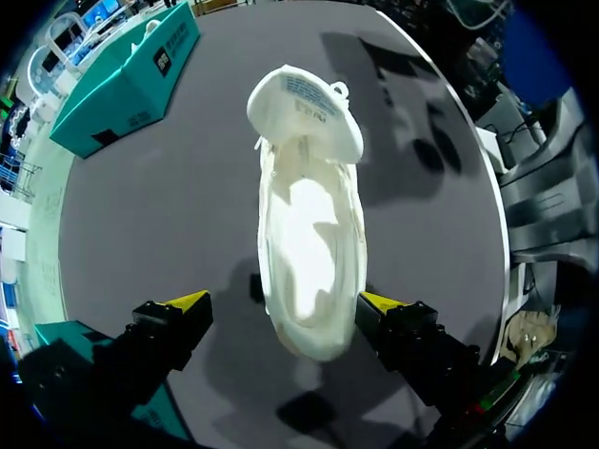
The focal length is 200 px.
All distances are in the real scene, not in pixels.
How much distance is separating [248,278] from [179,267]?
0.312 feet

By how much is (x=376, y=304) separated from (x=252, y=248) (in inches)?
6.69

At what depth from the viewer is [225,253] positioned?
0.227 meters

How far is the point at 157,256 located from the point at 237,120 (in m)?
0.227

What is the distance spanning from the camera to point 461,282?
221 mm

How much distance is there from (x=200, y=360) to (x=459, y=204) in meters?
0.440

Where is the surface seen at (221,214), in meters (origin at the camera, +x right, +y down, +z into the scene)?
(-0.096, -0.012, 0.235)

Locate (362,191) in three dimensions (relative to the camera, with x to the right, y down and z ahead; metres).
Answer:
(0.079, -0.041, 0.241)

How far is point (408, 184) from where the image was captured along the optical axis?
24.5 cm

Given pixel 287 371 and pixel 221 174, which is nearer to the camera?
pixel 287 371

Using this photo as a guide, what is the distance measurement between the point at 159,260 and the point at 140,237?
0.173 ft

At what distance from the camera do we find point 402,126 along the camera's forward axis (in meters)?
0.262

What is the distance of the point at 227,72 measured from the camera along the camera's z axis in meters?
0.283

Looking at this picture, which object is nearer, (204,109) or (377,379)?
(377,379)

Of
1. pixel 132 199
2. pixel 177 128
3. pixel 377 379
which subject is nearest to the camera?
pixel 377 379

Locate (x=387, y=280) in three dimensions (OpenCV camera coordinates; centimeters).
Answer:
(10.7, 6.8, 22.2)

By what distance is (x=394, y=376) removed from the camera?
0.647 feet

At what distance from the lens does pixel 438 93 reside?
0.289 metres

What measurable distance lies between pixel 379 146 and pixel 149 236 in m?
0.350

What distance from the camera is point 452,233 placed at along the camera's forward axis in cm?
23.3

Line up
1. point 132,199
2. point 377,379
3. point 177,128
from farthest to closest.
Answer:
point 177,128 → point 132,199 → point 377,379

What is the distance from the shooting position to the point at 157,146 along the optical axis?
254mm

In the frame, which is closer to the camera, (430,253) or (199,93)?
(430,253)
